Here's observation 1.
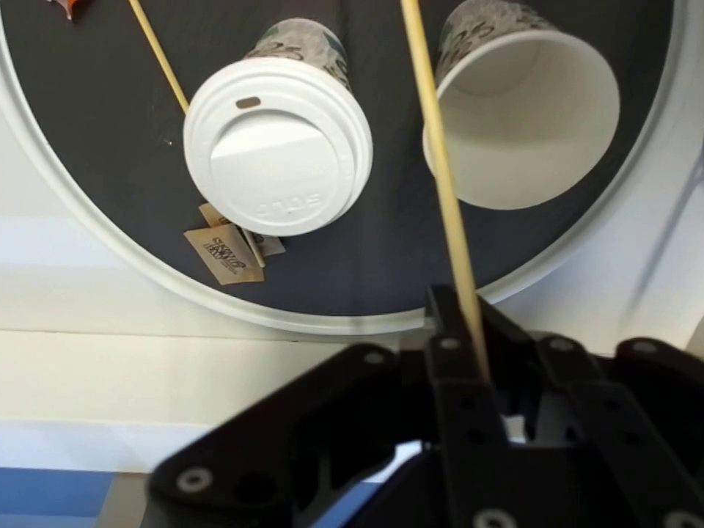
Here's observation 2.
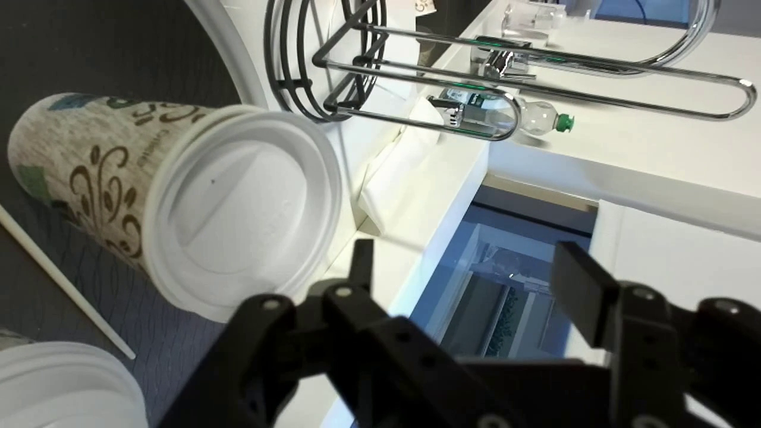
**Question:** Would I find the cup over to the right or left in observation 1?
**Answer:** right

